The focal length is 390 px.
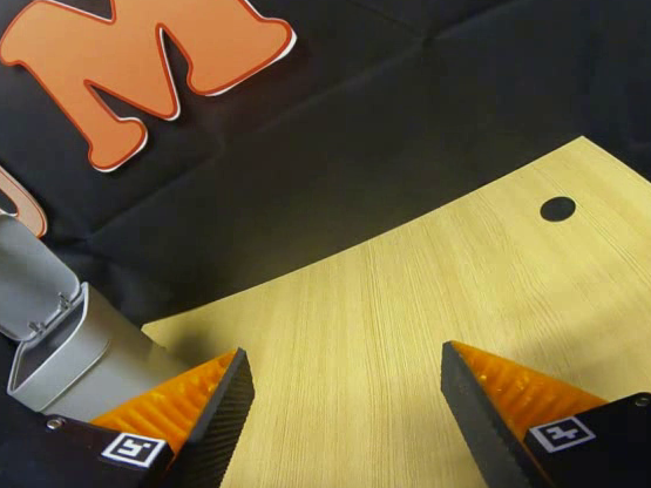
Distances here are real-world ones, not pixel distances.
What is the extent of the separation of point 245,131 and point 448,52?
343 mm

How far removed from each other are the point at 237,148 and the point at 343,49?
23.8 centimetres

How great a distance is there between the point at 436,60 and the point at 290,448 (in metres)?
0.640

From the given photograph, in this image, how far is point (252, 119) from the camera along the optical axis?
550 millimetres

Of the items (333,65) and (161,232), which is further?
(161,232)

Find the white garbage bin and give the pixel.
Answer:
(76, 351)

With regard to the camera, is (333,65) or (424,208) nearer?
(333,65)

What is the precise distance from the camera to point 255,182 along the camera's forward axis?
63.1 centimetres

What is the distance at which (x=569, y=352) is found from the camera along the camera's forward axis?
0.338 metres

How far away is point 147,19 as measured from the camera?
0.415 m

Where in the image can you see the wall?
(632, 49)

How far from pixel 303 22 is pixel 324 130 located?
0.192 metres

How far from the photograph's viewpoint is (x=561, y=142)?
61.7 centimetres

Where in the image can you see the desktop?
(467, 307)

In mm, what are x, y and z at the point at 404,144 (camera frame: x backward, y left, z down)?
(-602, -130, -183)

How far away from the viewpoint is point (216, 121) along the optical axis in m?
0.546

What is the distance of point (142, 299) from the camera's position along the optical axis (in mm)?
806

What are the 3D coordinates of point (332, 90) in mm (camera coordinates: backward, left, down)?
(-528, -12, -255)

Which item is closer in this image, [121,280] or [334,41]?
[334,41]

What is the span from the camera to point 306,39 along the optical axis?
0.468 metres
